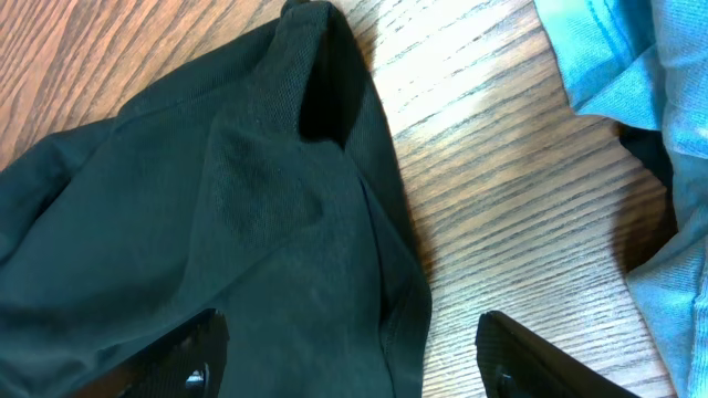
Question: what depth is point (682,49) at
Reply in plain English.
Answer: The camera sees point (682,49) at a depth of 92 mm.

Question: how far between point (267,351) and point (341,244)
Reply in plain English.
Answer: A straight line from point (267,351) to point (341,244) would be 84 mm long.

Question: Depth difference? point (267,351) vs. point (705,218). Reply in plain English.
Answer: The range offset of point (267,351) beyond point (705,218) is 92 mm.

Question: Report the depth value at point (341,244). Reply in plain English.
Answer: Point (341,244) has a depth from the camera of 165 mm.

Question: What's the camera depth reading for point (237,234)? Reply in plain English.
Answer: Measured from the camera, point (237,234) is 172 mm away.

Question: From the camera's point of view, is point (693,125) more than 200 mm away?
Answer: no

